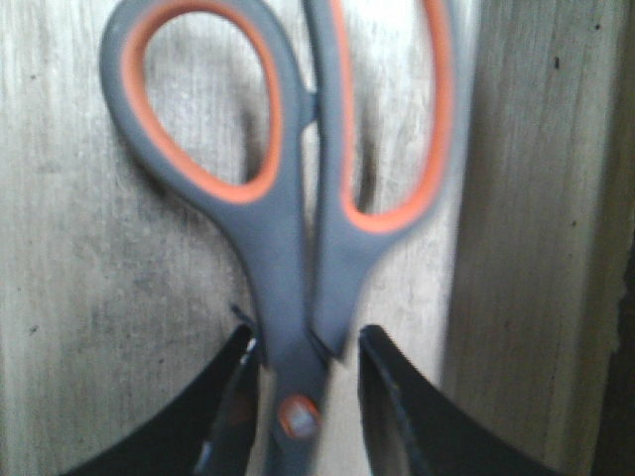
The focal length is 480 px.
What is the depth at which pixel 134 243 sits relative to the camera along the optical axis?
136 mm

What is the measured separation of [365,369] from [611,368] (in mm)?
159

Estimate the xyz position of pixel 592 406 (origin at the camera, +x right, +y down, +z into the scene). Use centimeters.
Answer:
(11.8, 7.8, 21.4)

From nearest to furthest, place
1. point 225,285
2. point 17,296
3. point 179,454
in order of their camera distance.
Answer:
point 179,454
point 17,296
point 225,285

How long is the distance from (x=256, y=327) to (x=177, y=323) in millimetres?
43

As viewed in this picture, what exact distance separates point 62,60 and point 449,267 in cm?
14.2

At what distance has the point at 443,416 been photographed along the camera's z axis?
0.258 ft

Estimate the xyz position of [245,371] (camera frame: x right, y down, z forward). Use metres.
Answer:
(-0.014, 0.027, 0.092)

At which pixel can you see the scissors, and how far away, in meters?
(289, 248), 0.106 meters

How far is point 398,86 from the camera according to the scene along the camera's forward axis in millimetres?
165

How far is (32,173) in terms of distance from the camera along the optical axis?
0.123 m

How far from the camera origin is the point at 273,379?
0.367 ft

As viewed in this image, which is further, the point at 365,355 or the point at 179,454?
the point at 365,355

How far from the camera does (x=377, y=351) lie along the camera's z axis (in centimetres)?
10.1

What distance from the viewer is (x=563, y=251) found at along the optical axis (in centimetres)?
20.9

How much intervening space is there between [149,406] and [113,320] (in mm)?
28

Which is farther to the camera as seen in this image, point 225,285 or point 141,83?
point 225,285

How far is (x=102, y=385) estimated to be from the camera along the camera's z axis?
0.136 meters
